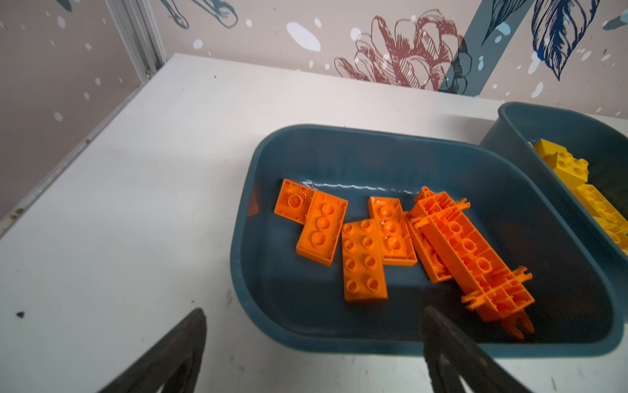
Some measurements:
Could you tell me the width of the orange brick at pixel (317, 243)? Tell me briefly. 1.3 in
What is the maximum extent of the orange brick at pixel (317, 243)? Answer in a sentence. It measures roughly 2.6 in.
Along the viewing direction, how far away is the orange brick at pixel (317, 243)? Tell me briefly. About 7.6 in from the camera.
